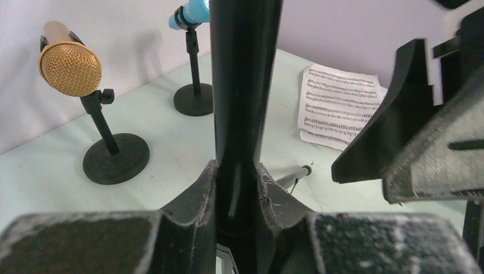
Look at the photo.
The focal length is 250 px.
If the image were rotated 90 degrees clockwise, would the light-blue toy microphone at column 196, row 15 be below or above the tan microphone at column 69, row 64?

below

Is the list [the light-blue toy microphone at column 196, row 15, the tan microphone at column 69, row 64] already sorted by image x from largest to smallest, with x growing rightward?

yes

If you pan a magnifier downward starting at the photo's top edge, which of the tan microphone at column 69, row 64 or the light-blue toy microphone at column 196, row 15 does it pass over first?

the light-blue toy microphone

